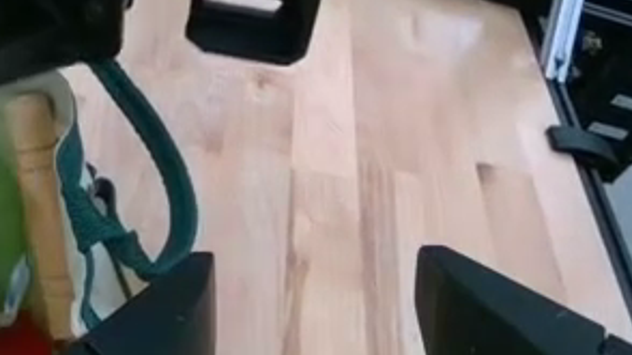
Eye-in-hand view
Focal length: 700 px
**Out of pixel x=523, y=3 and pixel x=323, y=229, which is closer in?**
pixel x=323, y=229

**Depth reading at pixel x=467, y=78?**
607 mm

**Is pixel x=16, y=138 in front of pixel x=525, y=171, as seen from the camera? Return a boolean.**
true

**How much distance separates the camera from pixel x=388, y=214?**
462 mm

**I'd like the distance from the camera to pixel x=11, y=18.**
142 mm

